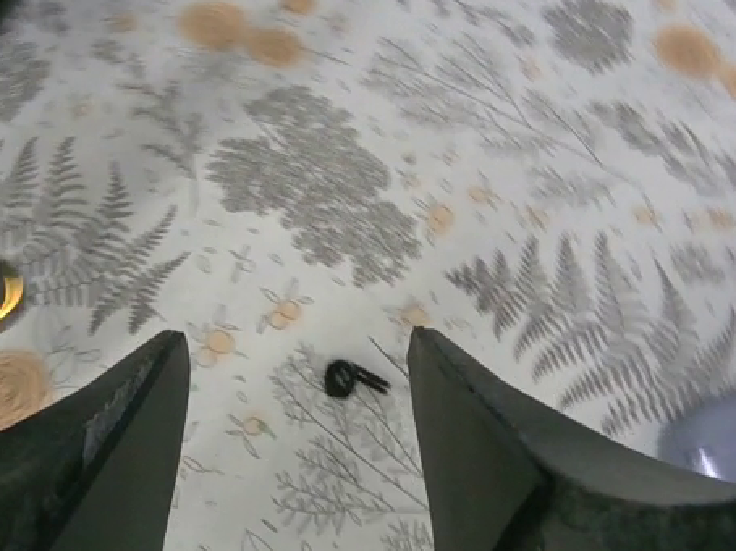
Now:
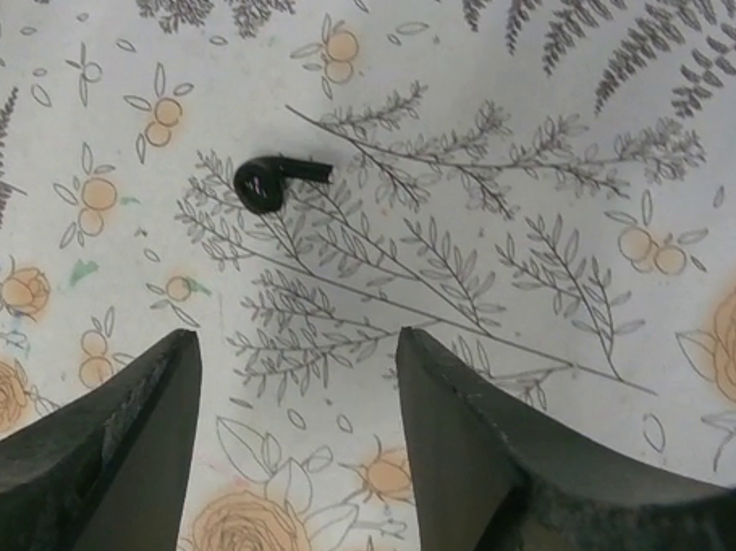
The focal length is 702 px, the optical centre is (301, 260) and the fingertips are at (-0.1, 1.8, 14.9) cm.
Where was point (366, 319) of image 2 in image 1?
[380, 494]
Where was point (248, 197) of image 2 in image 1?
[329, 383]
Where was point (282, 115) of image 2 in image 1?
[365, 341]
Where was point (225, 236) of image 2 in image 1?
[300, 403]
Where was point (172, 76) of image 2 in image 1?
[301, 290]
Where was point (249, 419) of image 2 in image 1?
[271, 540]
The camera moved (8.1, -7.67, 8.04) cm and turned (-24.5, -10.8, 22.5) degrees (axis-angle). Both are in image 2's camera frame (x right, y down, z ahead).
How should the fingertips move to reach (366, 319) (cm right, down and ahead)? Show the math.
Same point in image 1: (380, 494)
Lens distortion: small
With the camera's turn undone = (380, 494) rotated by (24.5, 10.8, -22.5) degrees = (538, 121)
Disparity in y = 121 - 319 = -198 px
Pixels from centre = 121 - 260 = -139 px
Depth = (focal length * move down - pixels from centre * move ahead) / disparity = (702 * (-7.67) - (-139) * 8.04) / (-198) = (-5384.34 - (-1117.56)) / (-198) = -4266.78 / (-198) = 21.5 cm
Right of the camera = (x - centre x) * depth / focal length = (366 - 301) * 21.5 / 702 = 2.0 cm
Down from the camera = (y - centre y) * depth / focal length = (319 - 260) * 21.5 / 702 = 1.8 cm
Offset = (right, down, depth) - fingertips = (2.0, 1.8, 21.5) - (-0.1, 1.8, 14.9) = (2.1, 0.0, 6.6) cm
Between the fingers? no
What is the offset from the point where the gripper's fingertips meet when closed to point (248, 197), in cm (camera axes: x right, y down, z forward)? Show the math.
Same point in image 1: (329, 383)
Lens distortion: small
With the camera's turn undone = (329, 383) rotated by (24.5, 10.8, -22.5) degrees = (452, 35)
Disparity in x = 452 - 248 = 204 px
Pixels from centre = 452 - 301 = 151 px
Depth = (focal length * move right - pixels from centre * move ahead) / disparity = (702 * 8.1 - 151 * 8.04) / 204 = (5686.2 - 1214.04) / 204 = 4472.16 / 204 = 21.9 cm
Right of the camera = (x - centre x) * depth / focal length = (248 - 301) * 21.9 / 702 = -1.7 cm
Down from the camera = (y - centre y) * depth / focal length = (197 - 260) * 21.9 / 702 = -2.0 cm
Offset = (right, down, depth) - fingertips = (-1.7, -2.0, 21.9) - (-0.1, 1.8, 14.9) = (-1.6, -3.8, 7.0) cm
Between the fingers? no
